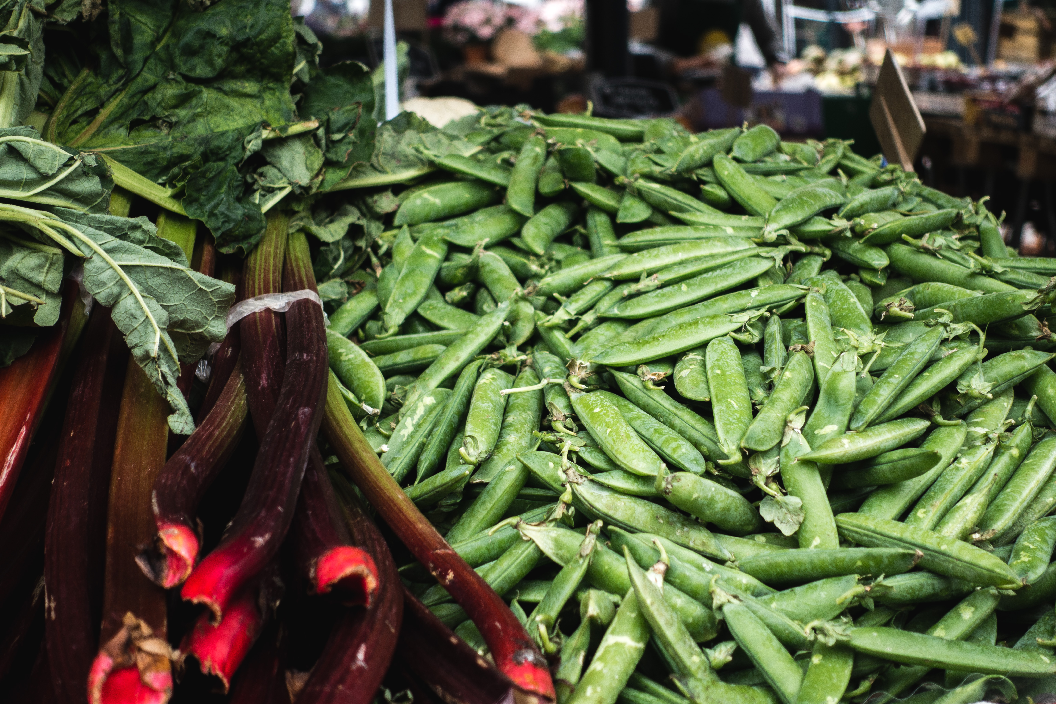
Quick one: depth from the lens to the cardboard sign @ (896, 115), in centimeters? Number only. 70.5
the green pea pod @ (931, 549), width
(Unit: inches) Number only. 0.6
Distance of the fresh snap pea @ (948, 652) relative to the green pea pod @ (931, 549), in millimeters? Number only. 42
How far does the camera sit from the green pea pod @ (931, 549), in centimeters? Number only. 35.7
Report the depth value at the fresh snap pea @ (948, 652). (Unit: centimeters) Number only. 33.6
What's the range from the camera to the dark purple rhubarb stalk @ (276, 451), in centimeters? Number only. 35.0
